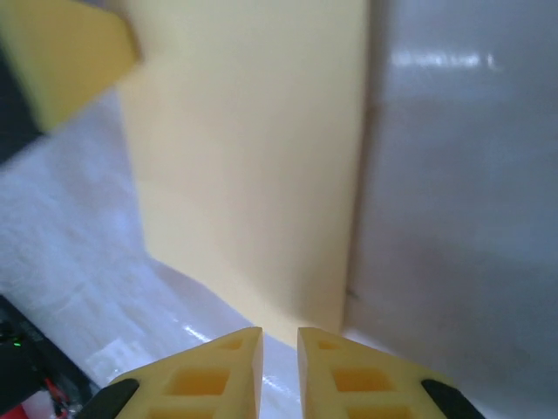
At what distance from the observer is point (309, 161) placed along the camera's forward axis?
0.086 m

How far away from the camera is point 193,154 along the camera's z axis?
11.1cm

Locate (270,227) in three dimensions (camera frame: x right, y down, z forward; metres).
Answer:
(-0.003, 0.004, 0.101)

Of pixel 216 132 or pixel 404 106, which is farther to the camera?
pixel 216 132

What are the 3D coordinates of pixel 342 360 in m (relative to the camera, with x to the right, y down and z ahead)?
(0.013, 0.030, 0.071)

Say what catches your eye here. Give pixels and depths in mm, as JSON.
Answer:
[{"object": "paper", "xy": [254, 175], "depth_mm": 98}]

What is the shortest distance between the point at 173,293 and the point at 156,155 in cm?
6.2

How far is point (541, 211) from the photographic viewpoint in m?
0.061

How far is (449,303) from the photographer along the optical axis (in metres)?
0.078

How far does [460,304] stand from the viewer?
0.250ft

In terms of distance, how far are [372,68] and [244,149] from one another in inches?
1.64

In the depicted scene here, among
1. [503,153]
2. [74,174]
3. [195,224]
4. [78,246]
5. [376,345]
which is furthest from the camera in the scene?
[78,246]

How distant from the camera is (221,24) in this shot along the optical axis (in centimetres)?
8.7

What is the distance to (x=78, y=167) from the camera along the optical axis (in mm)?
161

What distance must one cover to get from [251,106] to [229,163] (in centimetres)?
1.9

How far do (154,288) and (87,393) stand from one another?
0.229 metres

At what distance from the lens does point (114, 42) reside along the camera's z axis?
0.305 feet

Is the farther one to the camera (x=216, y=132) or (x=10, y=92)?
(x=216, y=132)
